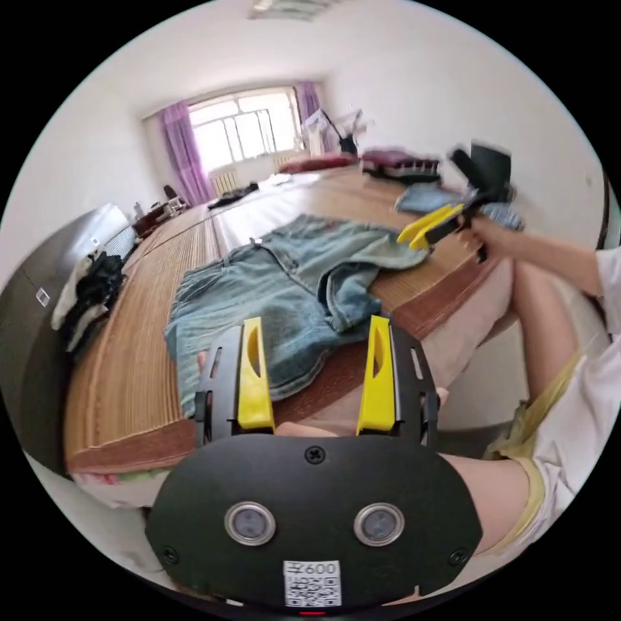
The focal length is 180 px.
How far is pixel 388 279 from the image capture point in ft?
1.68

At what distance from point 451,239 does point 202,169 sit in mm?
7022

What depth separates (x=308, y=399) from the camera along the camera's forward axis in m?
0.35

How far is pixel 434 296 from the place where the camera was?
45.1 centimetres

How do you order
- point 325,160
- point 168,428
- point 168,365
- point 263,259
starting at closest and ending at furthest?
point 168,428 → point 168,365 → point 263,259 → point 325,160

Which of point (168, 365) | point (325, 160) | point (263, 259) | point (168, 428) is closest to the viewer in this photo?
point (168, 428)

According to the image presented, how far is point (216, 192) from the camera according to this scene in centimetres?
491.0

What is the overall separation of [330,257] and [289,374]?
409 millimetres

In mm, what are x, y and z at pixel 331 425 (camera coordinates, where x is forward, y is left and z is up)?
(306, -32, -201)

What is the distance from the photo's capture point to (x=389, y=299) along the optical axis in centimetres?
46.6

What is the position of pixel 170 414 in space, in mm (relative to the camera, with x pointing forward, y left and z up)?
(334, 361, -244)

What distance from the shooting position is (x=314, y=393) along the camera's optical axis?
353 mm

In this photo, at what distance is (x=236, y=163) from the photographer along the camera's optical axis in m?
4.67

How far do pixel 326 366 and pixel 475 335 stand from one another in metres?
0.41

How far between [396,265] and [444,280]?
0.530ft

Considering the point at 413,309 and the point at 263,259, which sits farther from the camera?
the point at 263,259

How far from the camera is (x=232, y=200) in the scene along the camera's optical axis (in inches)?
67.44

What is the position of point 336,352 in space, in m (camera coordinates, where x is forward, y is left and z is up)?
(0.400, -0.048, -0.077)

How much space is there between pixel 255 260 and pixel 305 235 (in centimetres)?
23.3

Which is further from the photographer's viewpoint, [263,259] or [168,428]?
[263,259]

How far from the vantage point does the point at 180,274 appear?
2.567 feet

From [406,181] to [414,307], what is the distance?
1302 mm
